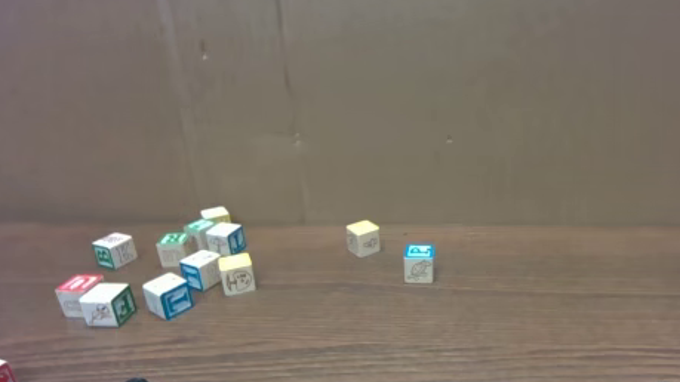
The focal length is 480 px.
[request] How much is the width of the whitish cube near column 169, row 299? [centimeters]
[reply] 3.9 cm or so.
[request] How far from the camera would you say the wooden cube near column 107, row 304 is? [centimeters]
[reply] It's roughly 43.5 cm from the lens.
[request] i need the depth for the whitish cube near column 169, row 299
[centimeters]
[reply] The camera is 45.4 cm from the whitish cube near column 169, row 299.
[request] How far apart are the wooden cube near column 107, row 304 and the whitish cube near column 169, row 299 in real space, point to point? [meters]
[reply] It's about 0.052 m.
